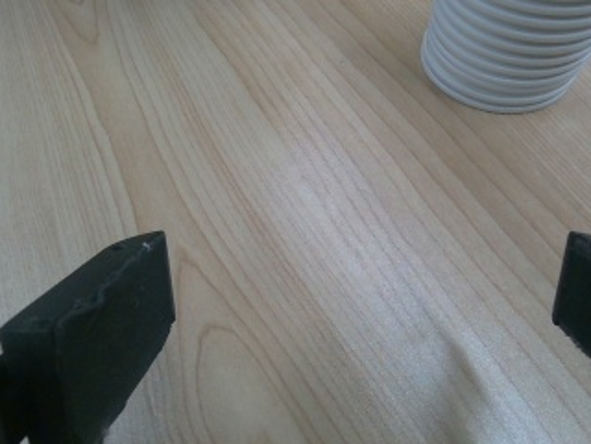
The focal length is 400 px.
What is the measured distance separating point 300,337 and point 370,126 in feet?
0.317

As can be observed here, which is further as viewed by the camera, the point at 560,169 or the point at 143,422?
the point at 560,169

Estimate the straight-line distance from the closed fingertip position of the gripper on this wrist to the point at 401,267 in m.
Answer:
0.039

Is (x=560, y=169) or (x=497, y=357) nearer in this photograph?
(x=497, y=357)

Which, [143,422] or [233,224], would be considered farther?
[233,224]

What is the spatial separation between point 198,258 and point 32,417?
9.3 cm

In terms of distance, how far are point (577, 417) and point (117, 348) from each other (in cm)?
12.8

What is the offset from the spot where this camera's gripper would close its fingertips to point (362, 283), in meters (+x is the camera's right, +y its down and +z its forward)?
(0.006, 0.015, 0.029)

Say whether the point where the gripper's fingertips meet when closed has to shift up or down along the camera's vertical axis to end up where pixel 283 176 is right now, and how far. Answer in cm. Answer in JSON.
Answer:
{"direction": "up", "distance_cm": 2.5}

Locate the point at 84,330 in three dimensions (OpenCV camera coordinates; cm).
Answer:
(-3.2, 1.6, 6.3)

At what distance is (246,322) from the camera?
137 mm

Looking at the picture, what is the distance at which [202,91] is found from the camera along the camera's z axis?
195 millimetres

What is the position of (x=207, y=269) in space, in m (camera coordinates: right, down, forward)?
(-0.031, 0.017, 0.149)

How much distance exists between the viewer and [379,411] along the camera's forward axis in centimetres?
12.0

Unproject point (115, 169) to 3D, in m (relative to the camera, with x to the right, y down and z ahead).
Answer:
(-0.076, -0.022, 0.175)

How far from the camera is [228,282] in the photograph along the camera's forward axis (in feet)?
0.477

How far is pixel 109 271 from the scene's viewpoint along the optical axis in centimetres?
7.3

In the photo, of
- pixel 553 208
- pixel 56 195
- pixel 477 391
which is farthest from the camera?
pixel 56 195

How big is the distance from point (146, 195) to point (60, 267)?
0.040 m

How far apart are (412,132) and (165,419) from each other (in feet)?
0.469

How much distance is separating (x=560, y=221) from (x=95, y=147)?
19.5 centimetres

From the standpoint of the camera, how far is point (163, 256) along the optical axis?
0.085 meters

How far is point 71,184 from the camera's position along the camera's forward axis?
0.568ft

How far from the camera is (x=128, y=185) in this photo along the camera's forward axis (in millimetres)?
170

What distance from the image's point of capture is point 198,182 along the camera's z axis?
0.168m

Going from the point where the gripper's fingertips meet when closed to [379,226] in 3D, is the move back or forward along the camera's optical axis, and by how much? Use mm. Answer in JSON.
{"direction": "forward", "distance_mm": 40}

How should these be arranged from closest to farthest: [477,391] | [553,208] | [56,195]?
1. [477,391]
2. [553,208]
3. [56,195]
